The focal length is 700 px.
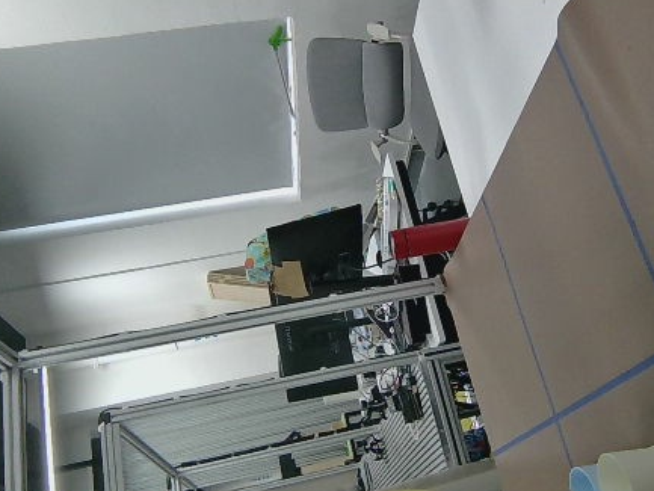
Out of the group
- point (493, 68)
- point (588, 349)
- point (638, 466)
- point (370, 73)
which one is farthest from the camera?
point (370, 73)

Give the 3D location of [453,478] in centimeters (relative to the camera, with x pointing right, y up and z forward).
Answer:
(35.5, -65.2, 193.4)

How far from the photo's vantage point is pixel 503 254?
117.1cm

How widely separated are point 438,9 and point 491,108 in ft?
1.156

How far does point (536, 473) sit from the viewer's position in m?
1.193

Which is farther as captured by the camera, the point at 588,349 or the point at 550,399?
the point at 550,399

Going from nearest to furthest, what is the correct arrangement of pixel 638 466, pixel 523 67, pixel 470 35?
1. pixel 638 466
2. pixel 523 67
3. pixel 470 35

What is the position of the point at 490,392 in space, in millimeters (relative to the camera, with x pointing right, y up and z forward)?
(328, -295, 1382)

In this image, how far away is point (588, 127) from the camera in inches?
31.92

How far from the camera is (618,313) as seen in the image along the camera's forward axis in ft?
2.676

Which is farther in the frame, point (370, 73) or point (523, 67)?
point (370, 73)

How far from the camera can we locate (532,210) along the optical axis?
1.015 m

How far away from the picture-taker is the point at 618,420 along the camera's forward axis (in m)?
0.861

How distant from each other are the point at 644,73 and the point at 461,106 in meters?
0.889

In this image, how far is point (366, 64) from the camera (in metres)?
3.129

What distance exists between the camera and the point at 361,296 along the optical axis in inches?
61.00

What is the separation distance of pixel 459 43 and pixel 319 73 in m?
1.709

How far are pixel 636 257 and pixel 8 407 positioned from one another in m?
1.225

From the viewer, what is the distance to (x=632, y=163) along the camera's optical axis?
2.396 feet

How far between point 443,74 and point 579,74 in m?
0.868

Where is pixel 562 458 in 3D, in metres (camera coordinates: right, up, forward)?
(0.367, -0.333, 1.064)

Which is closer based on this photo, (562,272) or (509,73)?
(562,272)

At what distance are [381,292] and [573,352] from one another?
635 mm
